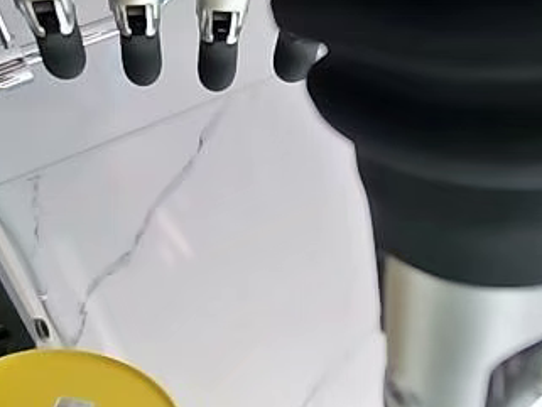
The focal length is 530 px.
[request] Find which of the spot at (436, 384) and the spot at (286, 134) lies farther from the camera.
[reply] spot at (286, 134)
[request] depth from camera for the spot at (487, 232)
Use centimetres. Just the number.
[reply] 7.2
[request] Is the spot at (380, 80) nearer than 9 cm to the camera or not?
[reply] yes
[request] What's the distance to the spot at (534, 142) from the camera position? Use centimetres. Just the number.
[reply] 6.3
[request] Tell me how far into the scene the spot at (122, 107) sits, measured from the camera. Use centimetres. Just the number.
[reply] 65.6
